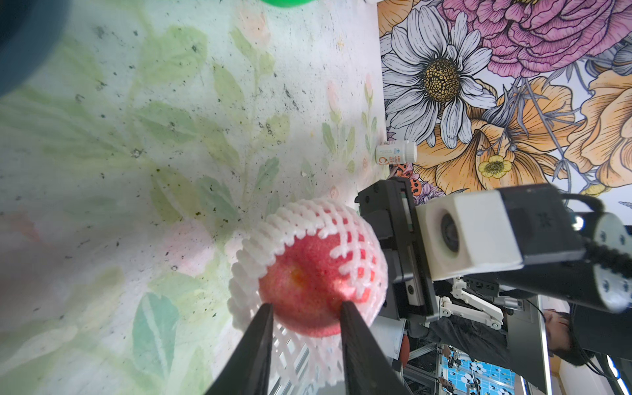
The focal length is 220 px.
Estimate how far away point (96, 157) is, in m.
0.112
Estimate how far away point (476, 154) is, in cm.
58.5
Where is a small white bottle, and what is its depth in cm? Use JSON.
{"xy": [396, 151], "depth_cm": 48.0}
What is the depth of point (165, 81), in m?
0.139
